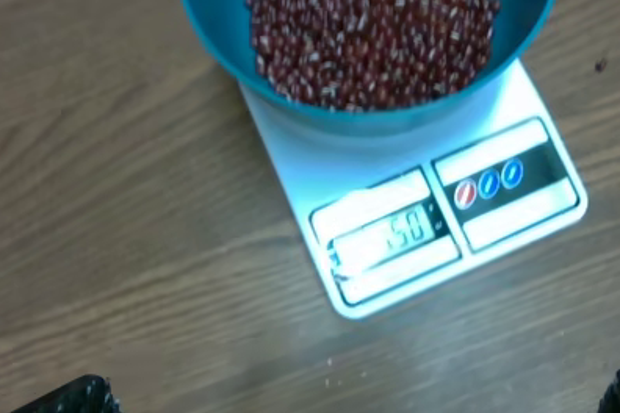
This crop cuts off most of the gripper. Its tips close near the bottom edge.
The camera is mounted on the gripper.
> Where does the blue bowl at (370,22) lie vertically with respect to the gripper's line of approach, according to the wrist camera?
A. 0.052 meters up
B. 0.052 meters down
A.
> Estimate the left/right move needed to align the gripper with the white scale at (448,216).
A. 0.046 meters right
B. 0.046 meters left
A.
> Could you estimate how far the blue bowl is from the camera?
A. 0.546 meters
B. 0.125 meters
C. 0.261 meters
D. 1.143 meters
C.
> how far sideways is the blue bowl from the tool tip
0.003 meters right.
> Along the line the hand is pointing, how far ahead of the fingertips does the white scale lie?
A. 0.278 meters
B. 0.181 meters
B.
